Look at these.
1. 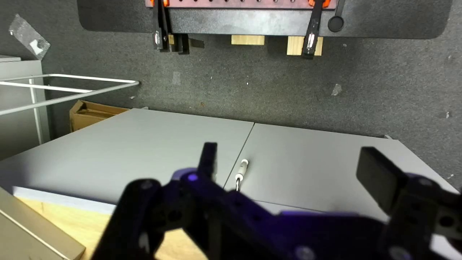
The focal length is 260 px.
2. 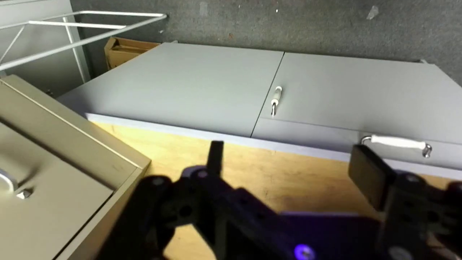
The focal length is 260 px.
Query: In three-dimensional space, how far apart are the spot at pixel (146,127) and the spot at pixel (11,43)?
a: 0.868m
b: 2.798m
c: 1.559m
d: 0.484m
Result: a
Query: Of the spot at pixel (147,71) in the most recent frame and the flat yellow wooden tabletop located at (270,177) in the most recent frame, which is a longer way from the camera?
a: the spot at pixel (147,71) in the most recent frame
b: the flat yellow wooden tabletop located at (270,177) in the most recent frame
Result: a
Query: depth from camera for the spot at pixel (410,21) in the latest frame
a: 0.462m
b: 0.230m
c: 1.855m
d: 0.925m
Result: d
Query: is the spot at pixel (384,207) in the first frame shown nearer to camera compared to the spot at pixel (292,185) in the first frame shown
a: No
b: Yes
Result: b
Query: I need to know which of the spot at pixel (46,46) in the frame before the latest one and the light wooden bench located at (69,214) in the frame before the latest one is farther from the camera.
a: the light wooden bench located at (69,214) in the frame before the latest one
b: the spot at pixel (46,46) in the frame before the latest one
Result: b
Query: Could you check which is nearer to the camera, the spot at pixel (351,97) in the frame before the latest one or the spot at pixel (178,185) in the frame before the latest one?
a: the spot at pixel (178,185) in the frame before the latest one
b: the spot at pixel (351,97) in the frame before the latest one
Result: a
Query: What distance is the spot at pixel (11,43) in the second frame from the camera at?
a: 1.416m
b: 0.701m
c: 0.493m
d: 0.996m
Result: d
